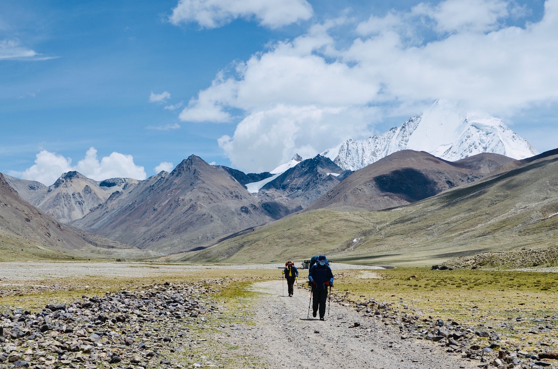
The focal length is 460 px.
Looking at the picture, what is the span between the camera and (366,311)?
26.5m

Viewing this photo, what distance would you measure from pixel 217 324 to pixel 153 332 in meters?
4.17

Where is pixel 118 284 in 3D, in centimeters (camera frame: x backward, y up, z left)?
(-4428, -958, 1539)

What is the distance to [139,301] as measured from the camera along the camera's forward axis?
25281mm

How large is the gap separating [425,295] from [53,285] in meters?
31.8

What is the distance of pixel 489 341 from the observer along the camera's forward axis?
54.3 ft

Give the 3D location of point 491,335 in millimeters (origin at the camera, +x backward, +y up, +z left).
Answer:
(-17344, -5662, -7979)

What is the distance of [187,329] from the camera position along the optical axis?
19734mm

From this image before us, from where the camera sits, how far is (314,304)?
82.3 ft

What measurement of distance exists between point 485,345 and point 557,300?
60.4ft

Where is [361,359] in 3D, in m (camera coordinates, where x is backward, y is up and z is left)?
(-15.14, -5.73, -2.70)

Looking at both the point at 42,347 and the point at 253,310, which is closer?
the point at 42,347

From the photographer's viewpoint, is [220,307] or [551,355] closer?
[551,355]

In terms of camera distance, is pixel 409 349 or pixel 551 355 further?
pixel 409 349

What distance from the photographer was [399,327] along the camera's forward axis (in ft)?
69.1

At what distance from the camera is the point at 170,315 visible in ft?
74.7

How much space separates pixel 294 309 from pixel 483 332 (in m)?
13.7

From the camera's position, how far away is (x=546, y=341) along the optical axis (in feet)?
54.4

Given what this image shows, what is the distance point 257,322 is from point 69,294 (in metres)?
14.8

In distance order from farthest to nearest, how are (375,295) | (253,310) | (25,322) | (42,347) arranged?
(375,295) > (253,310) > (25,322) > (42,347)

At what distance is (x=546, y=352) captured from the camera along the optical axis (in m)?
14.3

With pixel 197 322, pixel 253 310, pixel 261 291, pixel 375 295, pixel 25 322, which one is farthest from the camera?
pixel 261 291

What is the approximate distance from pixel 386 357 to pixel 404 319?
7850 mm
